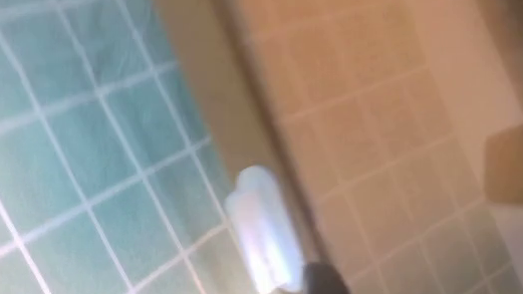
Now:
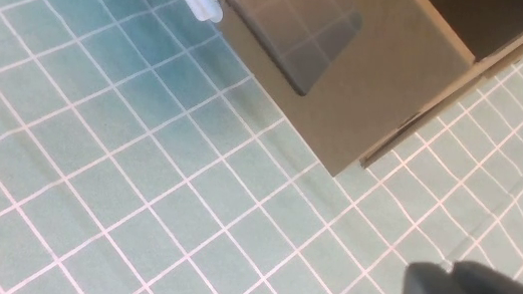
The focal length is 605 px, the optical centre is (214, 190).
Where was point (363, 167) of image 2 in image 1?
out of view
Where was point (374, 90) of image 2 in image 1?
out of view
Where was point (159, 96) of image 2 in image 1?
[94, 261]
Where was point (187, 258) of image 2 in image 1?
out of view
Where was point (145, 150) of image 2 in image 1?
out of view
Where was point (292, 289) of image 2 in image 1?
out of view
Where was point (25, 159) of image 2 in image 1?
out of view
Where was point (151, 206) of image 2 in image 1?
out of view
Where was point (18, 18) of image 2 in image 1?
out of view
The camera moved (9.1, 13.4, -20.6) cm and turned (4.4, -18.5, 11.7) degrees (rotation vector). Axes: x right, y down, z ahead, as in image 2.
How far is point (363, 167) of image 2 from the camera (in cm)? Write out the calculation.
In image 1: out of view, so can't triangulate
Depth by eye ≈ 54.0 cm
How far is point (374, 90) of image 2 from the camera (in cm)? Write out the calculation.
In image 1: out of view, so can't triangulate
Depth by eye ≈ 28.6 cm
